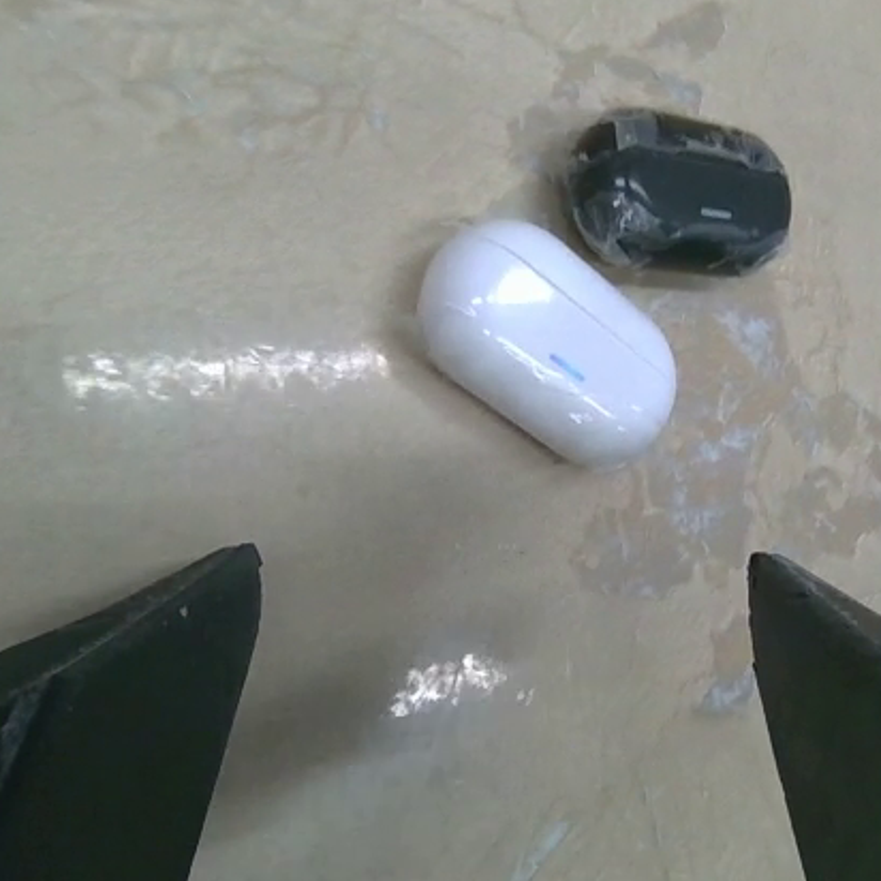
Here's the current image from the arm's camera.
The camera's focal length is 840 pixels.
- The glossy black case at [676, 193] — how wide is it in reality? In inches, please.
= 1.4
- Give me the longest visible dimension of the white charging case at [520, 321]. In inches, please.
= 2.5
- Estimate the white charging case at [520, 321]'s real width, not how big it looks in the image. In inches, please.
= 1.5
